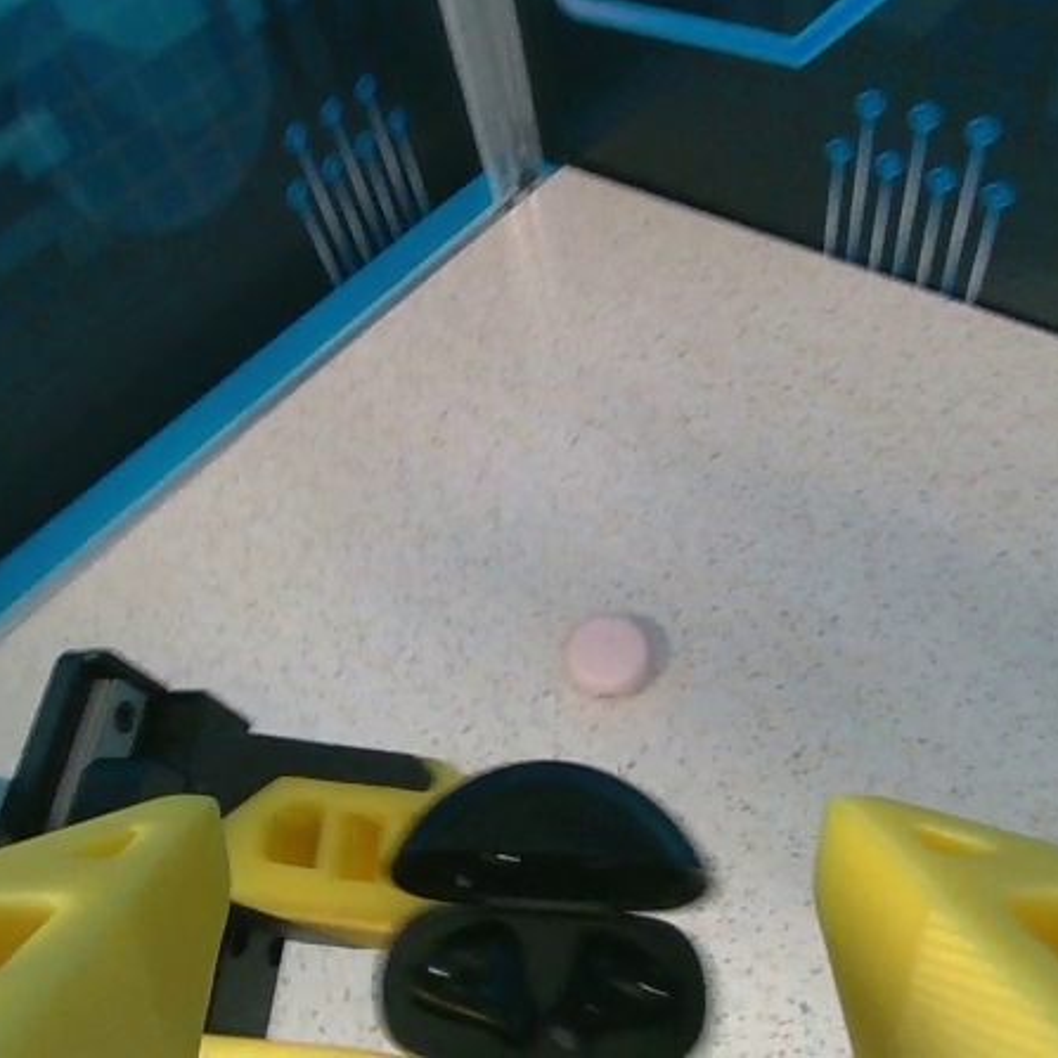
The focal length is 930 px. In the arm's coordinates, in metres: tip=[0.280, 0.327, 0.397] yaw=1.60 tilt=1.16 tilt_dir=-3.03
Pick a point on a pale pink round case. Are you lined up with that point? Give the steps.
Pale pink round case: pixel (604, 654)
Where the gripper would land if lowered straight down: (587, 966)
Gap right in the picture ~ -0.017 m
Gap up in the picture ~ 0.230 m
Picture right, in the arm's axes = (cos(yaw), sin(yaw)) = (cos(1.60), sin(1.60)) = (-0.029, 1.000)
Picture up, in the arm's axes = (-sin(yaw), cos(yaw)) = (-1.000, -0.029)
Move = gap right * picture right + gap up * picture up = -0.017 * (-0.029, 1.000) + 0.230 * (-1.000, -0.029) = (-0.230, -0.024) m
Goal = tip + move = (0.280, 0.327) + (-0.230, -0.024) = (0.050, 0.303) m
Length of the move = sqrt((-0.230)**2 + (-0.024)**2) = 0.231 m
Lined up (within 0.02 m)? 0.231 >= 0.02, so no
